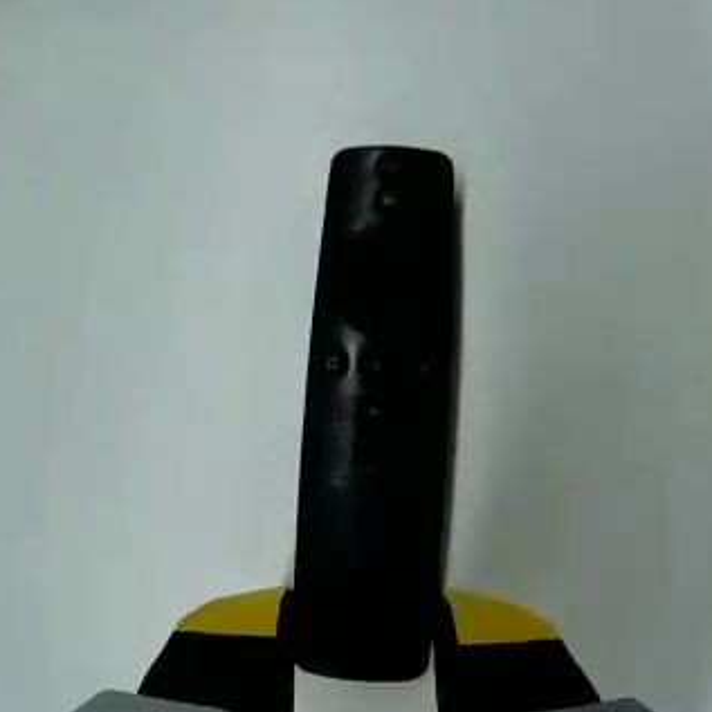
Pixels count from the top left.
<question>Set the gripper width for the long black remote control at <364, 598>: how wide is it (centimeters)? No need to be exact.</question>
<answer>about 4 centimeters</answer>
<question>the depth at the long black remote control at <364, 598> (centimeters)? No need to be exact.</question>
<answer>about 11 centimeters</answer>
